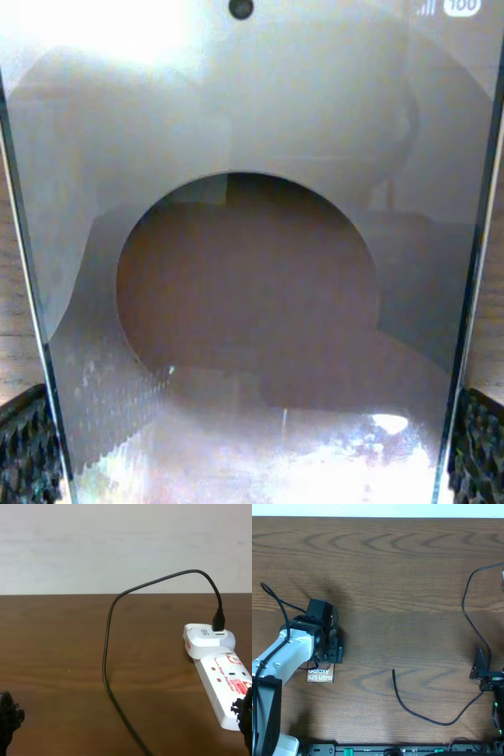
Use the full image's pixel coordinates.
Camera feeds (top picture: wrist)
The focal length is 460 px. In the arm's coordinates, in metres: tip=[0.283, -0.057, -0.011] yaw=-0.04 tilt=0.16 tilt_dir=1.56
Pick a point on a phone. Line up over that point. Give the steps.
Phone: at (265, 280)
Where the gripper would land: (263, 414)
Gap right in the image ~ 0.000 m
Gap up in the image ~ 0.032 m
Image right, in the arm's axes = (cos(yaw), sin(yaw)) = (cos(-0.04), sin(-0.04)) = (0.999, -0.040)
Image up, in the arm's axes = (-sin(yaw), cos(yaw)) = (0.040, 0.999)
Move = gap right * image right + gap up * image up = 0.000 * (0.999, -0.040) + 0.032 * (0.040, 0.999) = (0.001, 0.032) m
New position = tip + move = (0.283, -0.057) + (0.001, 0.032) = (0.284, -0.025) m
Length of the move = sqrt(0.001**2 + 0.032**2) = 0.032 m
Lined up before the move (within 0.02 m)? 0.032 >= 0.02, so no
